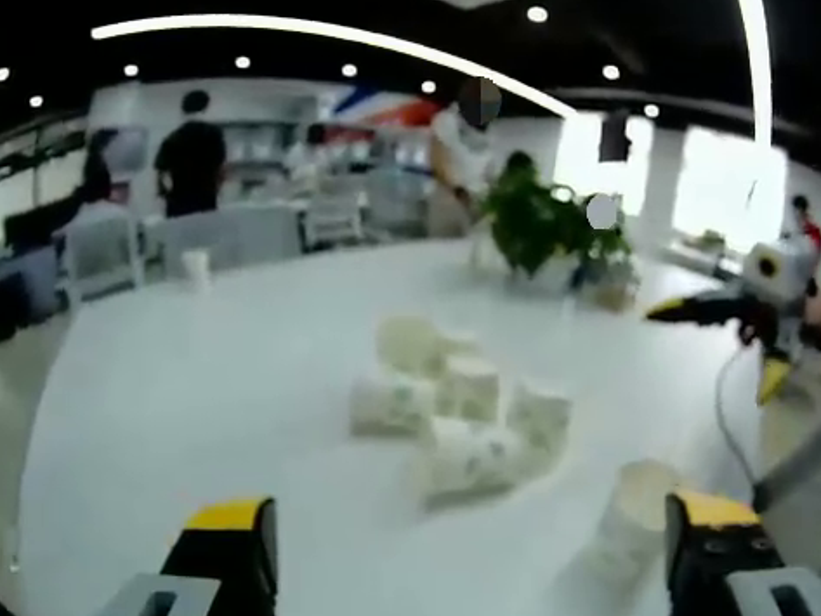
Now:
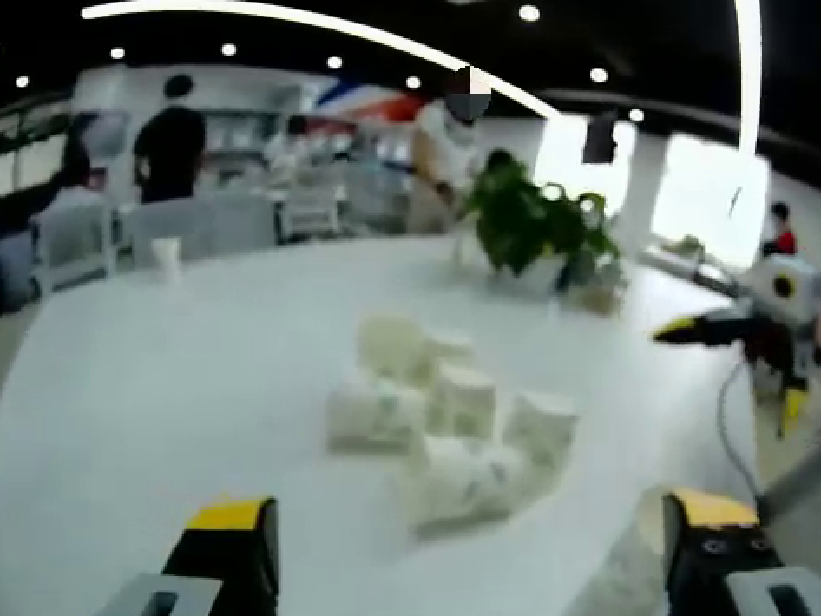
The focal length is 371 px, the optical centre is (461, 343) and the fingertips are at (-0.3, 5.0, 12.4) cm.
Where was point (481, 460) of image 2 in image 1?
[481, 440]
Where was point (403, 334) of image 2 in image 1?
[417, 332]
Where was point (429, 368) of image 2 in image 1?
[441, 362]
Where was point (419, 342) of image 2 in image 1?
[431, 339]
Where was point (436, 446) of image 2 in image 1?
[442, 428]
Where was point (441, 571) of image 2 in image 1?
[445, 538]
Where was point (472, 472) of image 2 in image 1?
[473, 450]
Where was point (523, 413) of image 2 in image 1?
[522, 398]
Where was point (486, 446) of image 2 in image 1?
[488, 428]
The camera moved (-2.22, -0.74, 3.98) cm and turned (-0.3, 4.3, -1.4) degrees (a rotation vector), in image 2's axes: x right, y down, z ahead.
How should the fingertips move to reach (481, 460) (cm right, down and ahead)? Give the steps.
Match in image 1: (481, 440)
Lens distortion: small
Corrected for the turn = (481, 440) rotated by (0.3, -4.3, 1.4) degrees = (451, 438)
Parallax in x = 451 - 481 = -30 px
Pixels from centre = 451 - 461 = -10 px
Depth = (focal length · move right - pixels from centre · move ahead) / parallax = (371 · (-2.22) - (-10) · 3.98) / (-30) = (-823.62 - (-39.8)) / (-30) = -783.82 / (-30) = 26.1 cm
Right of the camera ≈ 1.5 cm
Down from the camera ≈ 8.6 cm
From the fingertips = (right, down, depth) - fingertips = (1.5, 8.6, 26.1) - (-0.3, 5.0, 12.4) = (1.8, 3.6, 13.7) cm
Would the fingertips close on that exact spot? no
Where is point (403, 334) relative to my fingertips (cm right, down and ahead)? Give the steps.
Match in image 1: (417, 332)
Lens distortion: small
Corrected for the turn = (417, 332) rotated by (0.3, -4.3, 1.4) degrees = (389, 328)
Parallax in x = 389 - 403 = -14 px
Pixels from centre = 389 - 461 = -72 px
Depth = (focal length · move right - pixels from centre · move ahead) / parallax = (371 · (-2.22) - (-72) · 3.98) / (-14) = (-823.62 - (-286.56)) / (-14) = -537.06 / (-14) = 38.4 cm
Right of the camera = (x - centre x) · depth / focal length = (403 - 461) · 38.4 / 371 = -6.0 cm
Down from the camera = (y - centre y) · depth / focal length = (334 - 343) · 38.4 / 371 = -0.9 cm
From the fingertips = (right, down, depth) - fingertips = (-6.0, -0.9, 38.4) - (-0.3, 5.0, 12.4) = (-5.7, -5.9, 26.0) cm
Would the fingertips close on that exact spot? no
